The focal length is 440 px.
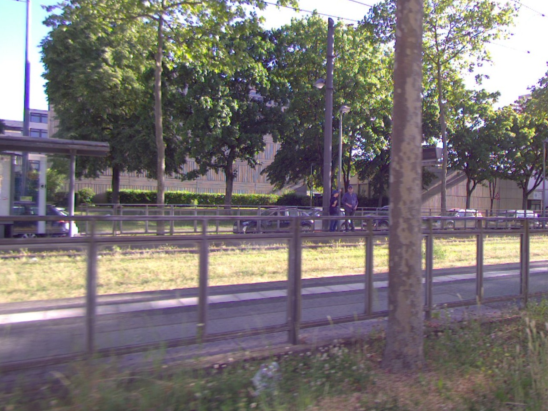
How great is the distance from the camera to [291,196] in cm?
5370

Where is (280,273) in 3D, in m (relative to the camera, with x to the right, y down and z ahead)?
(0.15, 1.21, 8.20)

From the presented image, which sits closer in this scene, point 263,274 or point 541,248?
point 263,274

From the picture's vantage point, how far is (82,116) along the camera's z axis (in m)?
34.4

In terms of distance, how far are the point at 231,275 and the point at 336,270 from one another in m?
2.01

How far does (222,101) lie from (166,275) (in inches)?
720

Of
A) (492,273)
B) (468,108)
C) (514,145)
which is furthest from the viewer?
(514,145)

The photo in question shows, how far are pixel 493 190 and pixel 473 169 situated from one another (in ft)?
13.0

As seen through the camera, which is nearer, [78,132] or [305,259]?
[305,259]

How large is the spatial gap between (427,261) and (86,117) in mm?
34908

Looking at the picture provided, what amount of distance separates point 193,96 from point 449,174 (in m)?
34.9

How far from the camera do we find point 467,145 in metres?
36.7

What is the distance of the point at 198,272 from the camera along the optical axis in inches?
334

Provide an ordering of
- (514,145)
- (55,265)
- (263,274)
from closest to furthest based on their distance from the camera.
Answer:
(263,274) → (55,265) → (514,145)

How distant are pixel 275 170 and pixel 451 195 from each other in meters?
22.6

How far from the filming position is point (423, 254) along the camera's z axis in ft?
12.5

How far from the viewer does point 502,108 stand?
121ft

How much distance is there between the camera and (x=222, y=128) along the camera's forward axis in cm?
2588

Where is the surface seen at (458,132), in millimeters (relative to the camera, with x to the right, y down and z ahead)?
(16189, -6161, 36371)

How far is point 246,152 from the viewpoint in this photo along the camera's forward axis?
34724 millimetres

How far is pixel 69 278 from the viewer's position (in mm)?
7789

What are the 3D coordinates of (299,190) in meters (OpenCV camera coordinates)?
(3.43, -1.88, 56.09)

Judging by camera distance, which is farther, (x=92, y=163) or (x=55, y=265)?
(x=92, y=163)
